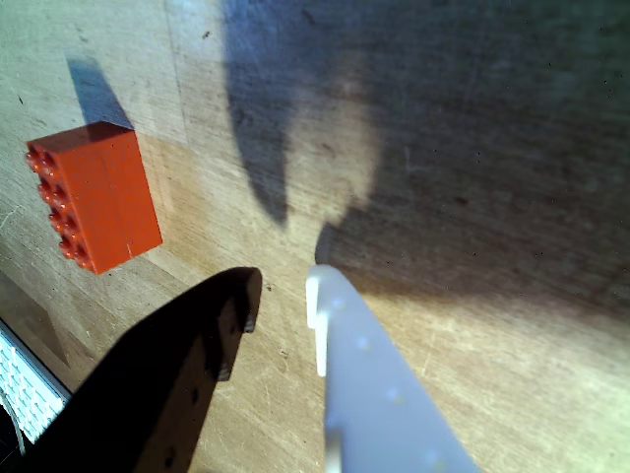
- what kind of surface is everything sitting on?
- it looks like a worn wooden surface with some scratches and marks.
- what's the thing over on the left side, near the top?
- it's a red toy building brick with round studs, lying on its side.
- why do people put a lid on a pot when heating water?
- the lid traps heat, so the water boils faster.
- Give the depth of pixel column 118, row 120 relative to the camera. No need to be exact. Use a full sentence.
- Pixel column 118, row 120 appears at a camera distance of 154 mm.
- Of pixel column 354, row 54 and the red lego block at pixel column 94, row 198, which sits deeper in the scene? Use a full sentence.
- Of the pair pixel column 354, row 54 and the red lego block at pixel column 94, row 198, the one farther out is the red lego block at pixel column 94, row 198.
- What depth would a depth sensor at the camera report for pixel column 479, row 51? No need to be exact. Use a full sentence.
- The distance between the camera and pixel column 479, row 51 comes out to 76 mm.
- how much did the brick cost?
- can't tell that from the photo.
